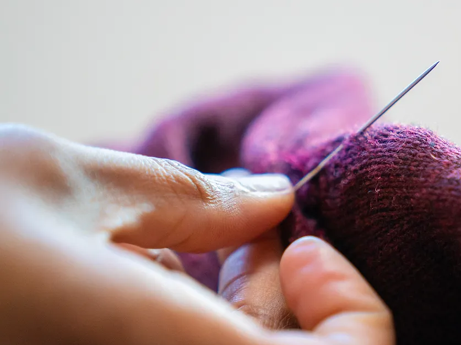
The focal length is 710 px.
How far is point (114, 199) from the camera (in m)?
0.124
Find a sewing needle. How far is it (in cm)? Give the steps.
Pixel: (362, 129)
Edge pixels: (292, 189), (438, 63)
Span in the image = sqrt((438 - 292)^2 + (189 - 63)^2) = 193 px
Real span ≈ 4.0 cm
Depth = focal length * real span / span in the image = 710 * 4.0 / 193 = 14.7 cm
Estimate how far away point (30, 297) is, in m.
0.105
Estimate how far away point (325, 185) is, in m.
0.146
